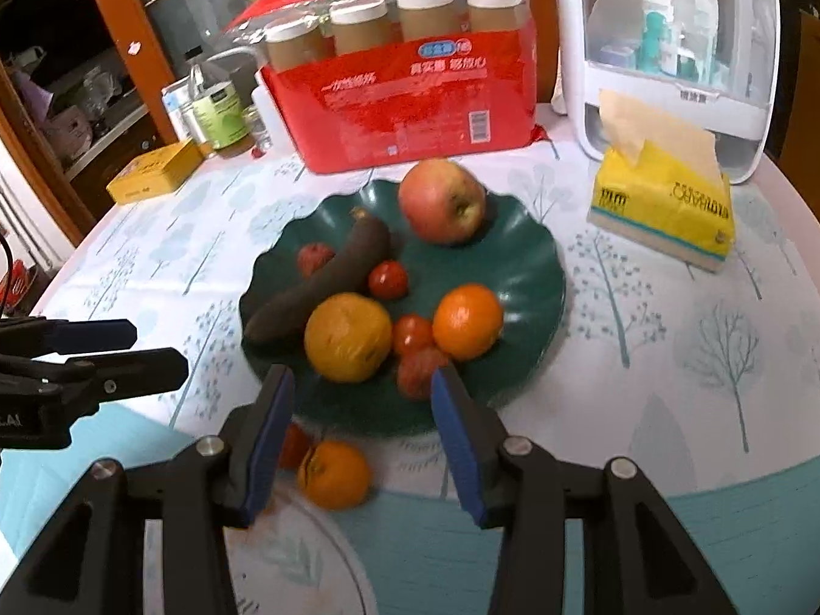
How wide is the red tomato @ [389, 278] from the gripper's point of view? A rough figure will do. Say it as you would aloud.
twenty-nine millimetres

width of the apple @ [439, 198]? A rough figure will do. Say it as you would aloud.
sixty-eight millimetres

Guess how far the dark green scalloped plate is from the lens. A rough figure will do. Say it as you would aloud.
two hundred seventy-four millimetres

